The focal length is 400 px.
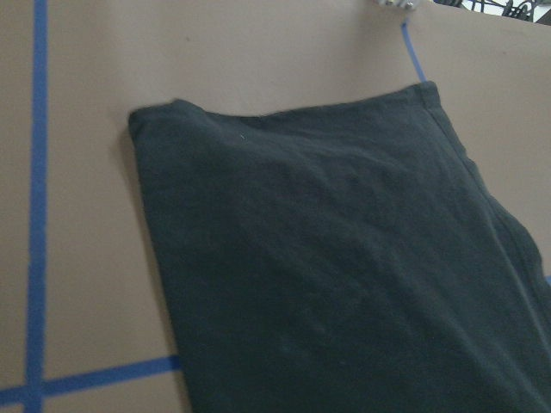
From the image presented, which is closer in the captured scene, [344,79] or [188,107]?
[188,107]

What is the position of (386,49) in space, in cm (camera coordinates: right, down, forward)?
(13.1, -18.8, 47.2)

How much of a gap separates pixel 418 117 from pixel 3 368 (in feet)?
1.423

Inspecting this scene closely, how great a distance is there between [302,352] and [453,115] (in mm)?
363

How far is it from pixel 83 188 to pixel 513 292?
0.408 m

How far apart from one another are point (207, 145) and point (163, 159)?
0.038 meters

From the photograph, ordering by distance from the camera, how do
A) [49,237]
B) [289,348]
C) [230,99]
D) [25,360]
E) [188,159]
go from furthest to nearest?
[230,99], [188,159], [289,348], [49,237], [25,360]

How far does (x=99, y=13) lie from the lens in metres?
0.311

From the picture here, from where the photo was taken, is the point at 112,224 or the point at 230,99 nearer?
the point at 112,224

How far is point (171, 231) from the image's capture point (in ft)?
0.893

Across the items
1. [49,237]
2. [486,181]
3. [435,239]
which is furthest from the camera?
[486,181]

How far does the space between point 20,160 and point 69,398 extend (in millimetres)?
145

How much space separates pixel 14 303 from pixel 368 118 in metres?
0.340

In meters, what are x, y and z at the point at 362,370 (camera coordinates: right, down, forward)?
(0.063, 0.118, 0.291)

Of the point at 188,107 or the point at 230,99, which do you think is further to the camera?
the point at 230,99

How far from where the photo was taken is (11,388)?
0.209 m

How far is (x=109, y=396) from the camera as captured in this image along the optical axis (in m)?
0.228

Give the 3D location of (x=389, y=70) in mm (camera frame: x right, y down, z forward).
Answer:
(131, -159, 461)

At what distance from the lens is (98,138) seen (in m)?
0.277

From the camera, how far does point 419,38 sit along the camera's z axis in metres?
0.513

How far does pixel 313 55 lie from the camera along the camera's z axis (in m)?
0.410

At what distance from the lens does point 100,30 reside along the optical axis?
0.306 metres

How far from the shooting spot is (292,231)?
1.008 ft
